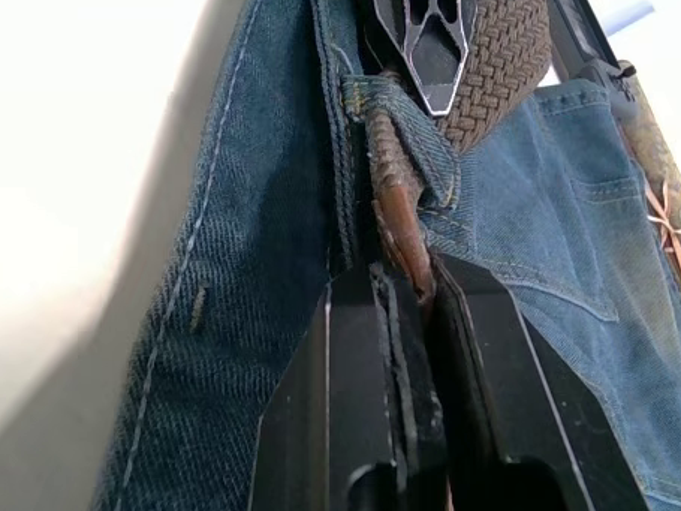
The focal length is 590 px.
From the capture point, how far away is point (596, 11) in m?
0.69

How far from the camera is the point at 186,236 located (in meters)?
0.11

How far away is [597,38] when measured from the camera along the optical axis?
537mm

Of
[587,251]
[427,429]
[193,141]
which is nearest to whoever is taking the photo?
[427,429]

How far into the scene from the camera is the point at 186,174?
0.12m

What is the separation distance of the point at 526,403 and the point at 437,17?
0.12 meters

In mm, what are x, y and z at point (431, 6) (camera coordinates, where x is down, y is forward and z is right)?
(-63, 149, 23)

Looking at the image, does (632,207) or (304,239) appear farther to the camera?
(632,207)

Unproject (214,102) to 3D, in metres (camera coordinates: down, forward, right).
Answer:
(-0.034, 0.131, -0.028)

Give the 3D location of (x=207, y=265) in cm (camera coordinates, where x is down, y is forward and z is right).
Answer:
(0.2, 11.0, -2.5)

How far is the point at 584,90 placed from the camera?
0.36m

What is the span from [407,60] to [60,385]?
10.5 cm

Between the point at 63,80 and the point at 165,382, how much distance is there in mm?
63

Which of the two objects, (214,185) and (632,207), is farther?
(632,207)

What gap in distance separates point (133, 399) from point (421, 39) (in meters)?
0.11

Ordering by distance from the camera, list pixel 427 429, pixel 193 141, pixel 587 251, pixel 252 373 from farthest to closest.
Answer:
pixel 587 251 → pixel 193 141 → pixel 252 373 → pixel 427 429

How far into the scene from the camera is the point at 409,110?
0.13 metres

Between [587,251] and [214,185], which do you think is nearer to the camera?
[214,185]

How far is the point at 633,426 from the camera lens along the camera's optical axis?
0.26 metres

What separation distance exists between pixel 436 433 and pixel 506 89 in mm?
132

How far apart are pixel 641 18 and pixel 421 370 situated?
0.84m

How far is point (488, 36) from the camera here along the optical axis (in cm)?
16.3

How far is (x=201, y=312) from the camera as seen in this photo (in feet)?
0.34
